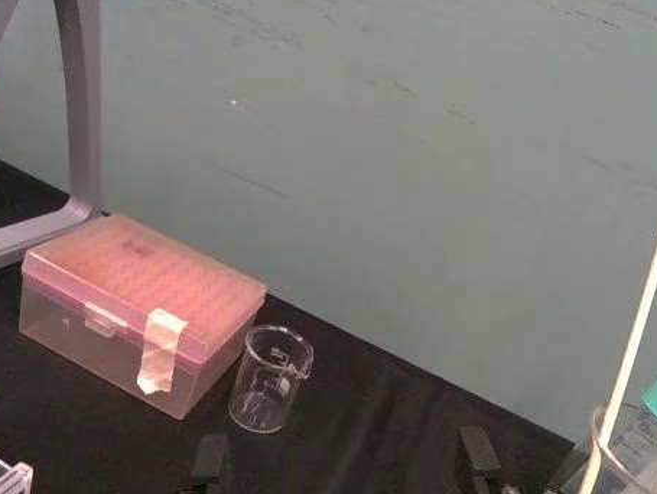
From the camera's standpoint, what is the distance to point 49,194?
1.542ft

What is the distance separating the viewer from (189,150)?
29.21 inches

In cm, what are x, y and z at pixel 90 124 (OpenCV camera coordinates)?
(-16.4, -8.4, 38.5)

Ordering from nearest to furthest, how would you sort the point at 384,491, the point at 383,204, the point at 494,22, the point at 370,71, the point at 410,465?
1. the point at 384,491
2. the point at 410,465
3. the point at 494,22
4. the point at 370,71
5. the point at 383,204

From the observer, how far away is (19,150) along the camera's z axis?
2.649 feet

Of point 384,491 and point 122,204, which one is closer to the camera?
point 384,491

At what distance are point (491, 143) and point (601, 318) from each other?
235mm

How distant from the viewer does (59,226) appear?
40.5cm

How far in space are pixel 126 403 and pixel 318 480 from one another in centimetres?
11.1

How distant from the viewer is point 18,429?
0.867ft

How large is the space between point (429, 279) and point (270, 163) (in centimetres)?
24.4

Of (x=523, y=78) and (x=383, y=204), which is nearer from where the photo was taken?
(x=523, y=78)

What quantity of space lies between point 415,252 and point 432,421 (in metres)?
0.336

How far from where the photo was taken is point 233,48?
26.77 inches

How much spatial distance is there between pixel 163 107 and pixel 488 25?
16.06 inches

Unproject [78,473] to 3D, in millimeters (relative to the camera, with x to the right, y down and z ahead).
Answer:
(-115, 104, 255)

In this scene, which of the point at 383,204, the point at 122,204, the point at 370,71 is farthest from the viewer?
the point at 122,204

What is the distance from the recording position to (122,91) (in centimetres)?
74.4

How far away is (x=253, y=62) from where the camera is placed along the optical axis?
0.679 metres

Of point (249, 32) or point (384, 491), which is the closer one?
point (384, 491)

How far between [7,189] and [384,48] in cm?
40.7

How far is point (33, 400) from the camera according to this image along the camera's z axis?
28.2 cm

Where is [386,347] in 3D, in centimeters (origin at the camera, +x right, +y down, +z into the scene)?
(7.5, 13.1, 74.7)
